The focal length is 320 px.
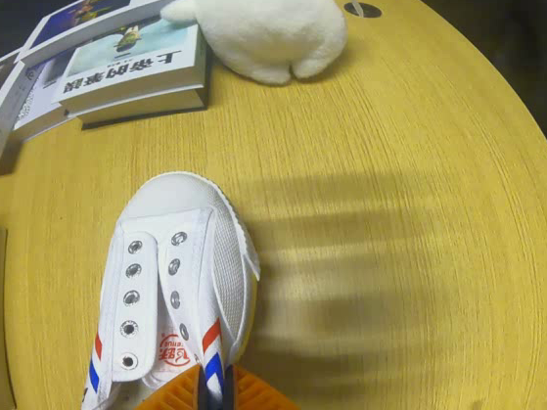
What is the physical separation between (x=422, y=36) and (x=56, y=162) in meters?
0.550

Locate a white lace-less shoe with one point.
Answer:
[167,268]

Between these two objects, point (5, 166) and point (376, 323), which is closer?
point (376, 323)

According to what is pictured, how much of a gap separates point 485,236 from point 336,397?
0.696 feet

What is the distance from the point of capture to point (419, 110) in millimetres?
318

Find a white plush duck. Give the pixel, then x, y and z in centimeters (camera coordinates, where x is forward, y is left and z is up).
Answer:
[271,10], at (23.5, -0.8, 19.8)

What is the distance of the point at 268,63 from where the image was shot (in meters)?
0.308

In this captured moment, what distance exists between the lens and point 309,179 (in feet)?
0.959

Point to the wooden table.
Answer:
[413, 200]

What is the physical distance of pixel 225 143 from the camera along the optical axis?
0.317 meters

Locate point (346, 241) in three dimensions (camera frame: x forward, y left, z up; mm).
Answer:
(266, -63, -33)

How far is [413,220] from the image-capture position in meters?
0.269

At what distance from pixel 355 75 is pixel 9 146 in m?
0.488

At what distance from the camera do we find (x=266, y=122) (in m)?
0.324

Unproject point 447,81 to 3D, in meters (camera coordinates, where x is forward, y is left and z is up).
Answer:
(0.336, -0.226, 0.183)

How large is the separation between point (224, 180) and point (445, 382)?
0.293 meters

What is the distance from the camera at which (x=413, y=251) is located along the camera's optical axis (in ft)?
0.844

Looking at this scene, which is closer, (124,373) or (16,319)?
(124,373)

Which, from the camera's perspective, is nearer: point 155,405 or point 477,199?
point 155,405

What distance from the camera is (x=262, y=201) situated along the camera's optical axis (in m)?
0.288
